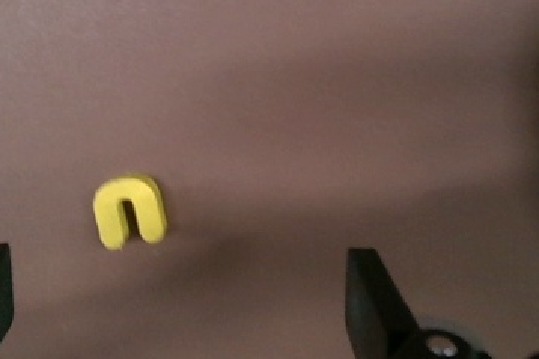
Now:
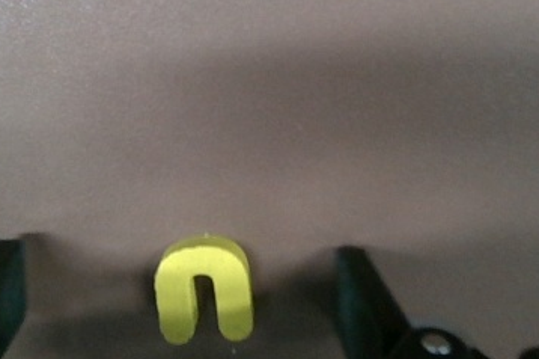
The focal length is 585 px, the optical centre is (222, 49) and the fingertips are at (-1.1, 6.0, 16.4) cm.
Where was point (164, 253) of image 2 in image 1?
[99, 187]
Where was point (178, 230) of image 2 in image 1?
[109, 172]
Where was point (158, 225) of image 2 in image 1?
[95, 171]
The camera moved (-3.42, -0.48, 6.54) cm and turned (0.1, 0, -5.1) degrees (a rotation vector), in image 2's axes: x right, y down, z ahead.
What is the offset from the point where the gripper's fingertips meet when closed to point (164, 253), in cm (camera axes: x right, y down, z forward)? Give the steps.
Same point in image 1: (99, 187)
Lens distortion: small
With the camera's turn undone = (99, 187) rotated by (-0.1, 0, 5.1) degrees = (87, 177)
Parallax in x = 87 - 164 = -77 px
Pixels from centre = 87 - 222 = -135 px
Depth = (focal length · move right - pixels from centre · move ahead) / parallax = (585 · (-3.42) - (-135) · 6.54) / (-77) = (-2000.7 - (-882.9)) / (-77) = -1117.8 / (-77) = 14.5 cm
Right of the camera = (x - centre x) · depth / focal length = (164 - 222) · 14.5 / 585 = -1.4 cm
Down from the camera = (y - centre y) · depth / focal length = (253 - 49) · 14.5 / 585 = 5.1 cm
Offset = (right, down, depth) - fingertips = (-1.4, 5.1, 14.5) - (-1.1, 6.0, 16.4) = (-0.3, -0.9, -1.9) cm
Is that point where the fingertips would close? maybe
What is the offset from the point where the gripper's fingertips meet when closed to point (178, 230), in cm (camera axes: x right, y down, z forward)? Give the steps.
Same point in image 1: (109, 172)
Lens distortion: small
With the camera's turn undone = (109, 172) rotated by (-0.1, 0, 5.1) degrees = (98, 163)
Parallax in x = 98 - 178 = -80 px
Pixels from centre = 98 - 222 = -124 px
Depth = (focal length · move right - pixels from centre · move ahead) / parallax = (585 · (-3.42) - (-124) · 6.54) / (-80) = (-2000.7 - (-810.96)) / (-80) = -1189.74 / (-80) = 14.9 cm
Right of the camera = (x - centre x) · depth / focal length = (178 - 222) · 14.9 / 585 = -1.1 cm
Down from the camera = (y - centre y) · depth / focal length = (230 - 49) · 14.9 / 585 = 4.6 cm
Offset = (right, down, depth) - fingertips = (-1.1, 4.6, 14.9) - (-1.1, 6.0, 16.4) = (0.0, -1.4, -1.5) cm
Is that point where the fingertips would close? maybe
